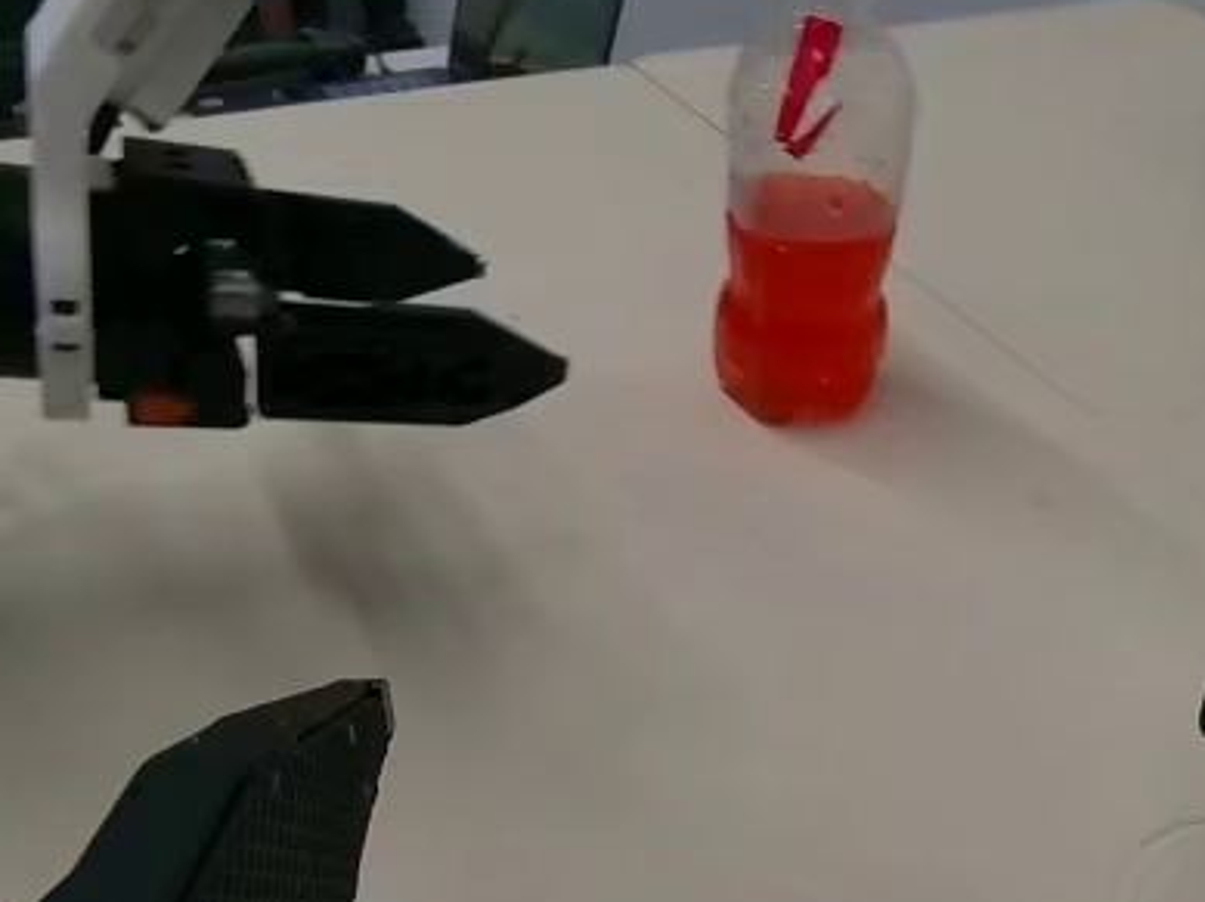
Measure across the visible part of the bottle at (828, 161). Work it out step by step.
Physical size ≈ 5.3 cm
Opposite edges: (732, 157), (905, 166)
Size in pixels = √((905 - 732)² + (166 - 157)²) = 173 px
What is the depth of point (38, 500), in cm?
37.1
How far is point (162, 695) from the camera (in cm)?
31.1
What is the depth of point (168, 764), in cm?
7.9
